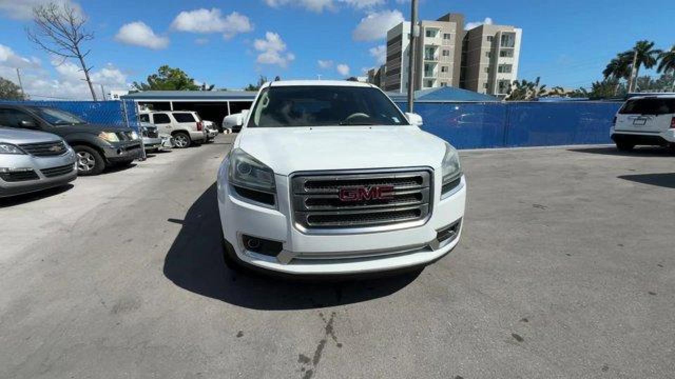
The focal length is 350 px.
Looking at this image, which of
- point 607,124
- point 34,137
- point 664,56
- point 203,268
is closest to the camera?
point 203,268

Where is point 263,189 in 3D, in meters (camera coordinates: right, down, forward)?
(-0.52, 0.00, 2.45)

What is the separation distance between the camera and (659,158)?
35.2 ft

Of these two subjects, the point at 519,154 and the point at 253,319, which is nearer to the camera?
the point at 253,319

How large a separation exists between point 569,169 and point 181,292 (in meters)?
9.73

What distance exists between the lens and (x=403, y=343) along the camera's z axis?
93.6 inches

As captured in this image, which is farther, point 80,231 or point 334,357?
point 80,231

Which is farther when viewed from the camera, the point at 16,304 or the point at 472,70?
the point at 472,70

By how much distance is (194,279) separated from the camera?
3252 mm

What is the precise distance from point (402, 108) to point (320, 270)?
13.3m

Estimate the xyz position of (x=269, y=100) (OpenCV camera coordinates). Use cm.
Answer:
(-79, -104, 405)

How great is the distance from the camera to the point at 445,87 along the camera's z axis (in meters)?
30.2

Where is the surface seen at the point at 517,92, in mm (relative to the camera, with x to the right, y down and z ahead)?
(38110, -20635, 74000)

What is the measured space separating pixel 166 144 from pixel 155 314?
50.0 ft

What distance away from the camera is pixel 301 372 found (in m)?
2.13

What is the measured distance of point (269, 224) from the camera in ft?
7.90

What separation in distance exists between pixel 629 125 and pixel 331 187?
13336 millimetres

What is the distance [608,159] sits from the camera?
10.8 meters

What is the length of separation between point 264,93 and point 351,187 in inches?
93.4

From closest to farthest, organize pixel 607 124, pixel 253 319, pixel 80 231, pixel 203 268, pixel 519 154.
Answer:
1. pixel 253 319
2. pixel 203 268
3. pixel 80 231
4. pixel 519 154
5. pixel 607 124

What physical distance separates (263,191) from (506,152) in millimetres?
13072

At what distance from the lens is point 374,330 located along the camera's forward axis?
253 cm

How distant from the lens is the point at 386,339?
242 cm
